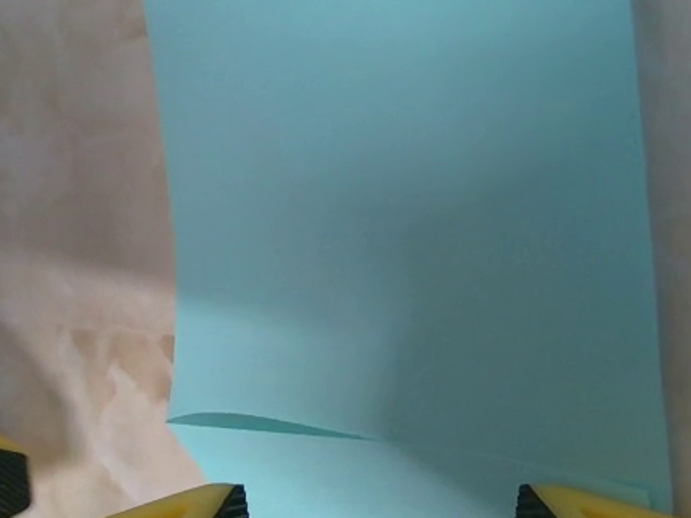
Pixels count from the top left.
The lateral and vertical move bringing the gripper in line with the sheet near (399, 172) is 0.1 in right and 1.7 in up.
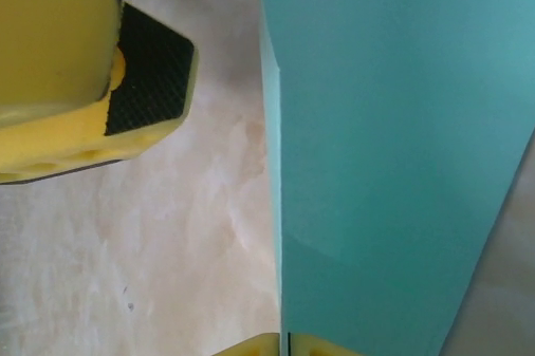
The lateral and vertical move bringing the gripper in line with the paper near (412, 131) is 1.2 in right and 1.7 in up.
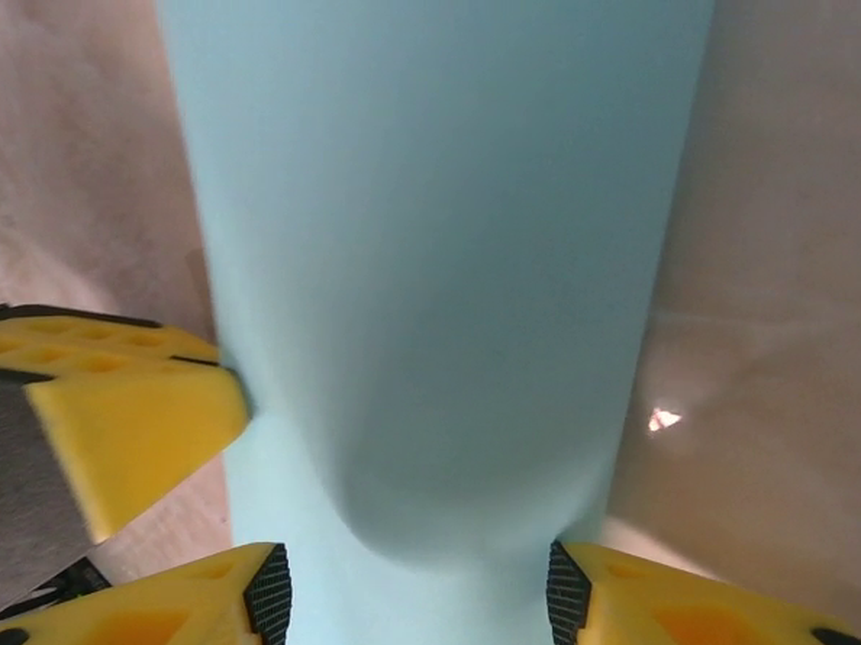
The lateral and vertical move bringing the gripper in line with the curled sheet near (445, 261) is 0.2 in right and 1.7 in up.
